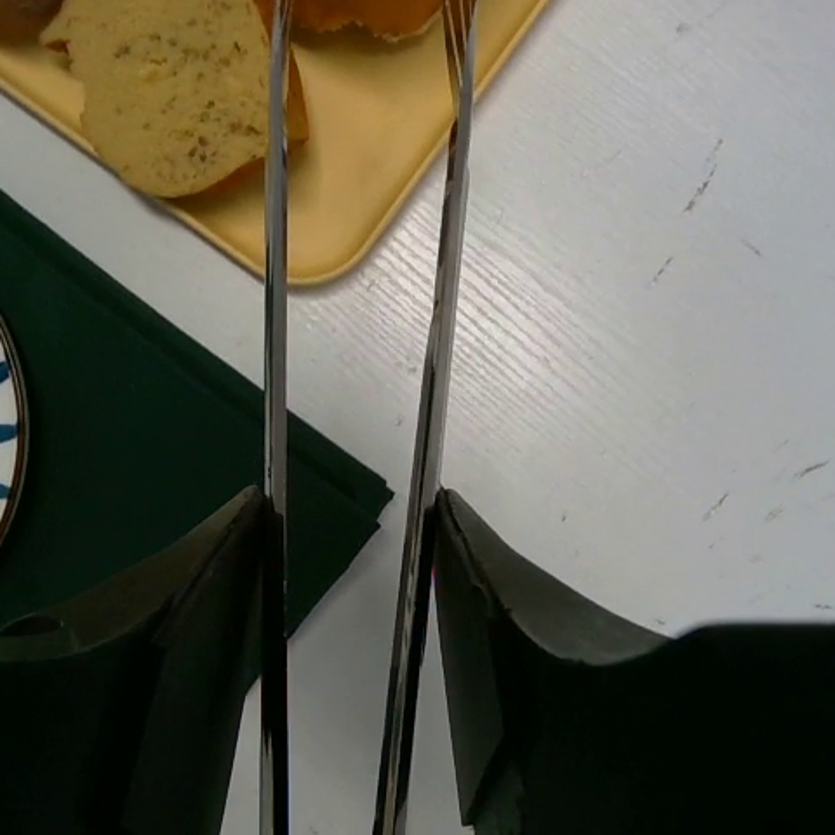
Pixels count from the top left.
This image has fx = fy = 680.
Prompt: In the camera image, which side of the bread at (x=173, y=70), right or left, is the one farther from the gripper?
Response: left

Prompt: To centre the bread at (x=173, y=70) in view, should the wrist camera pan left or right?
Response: left

